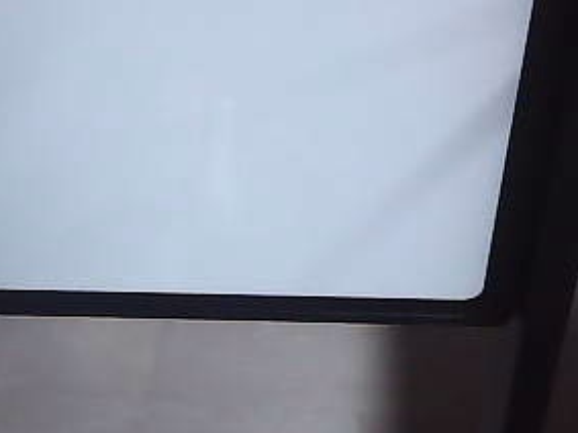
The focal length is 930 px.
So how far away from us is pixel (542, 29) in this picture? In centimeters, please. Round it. Its depth is about 39 centimeters.
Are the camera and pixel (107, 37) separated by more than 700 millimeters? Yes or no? no
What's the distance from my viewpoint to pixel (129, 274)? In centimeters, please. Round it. Looks like 45 centimeters.
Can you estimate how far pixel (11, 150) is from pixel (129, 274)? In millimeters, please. Close to 85 millimeters.
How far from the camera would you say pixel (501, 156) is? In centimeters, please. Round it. Estimated at 42 centimeters.
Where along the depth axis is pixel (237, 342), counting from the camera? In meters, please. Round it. Somewhere near 1.49 meters.
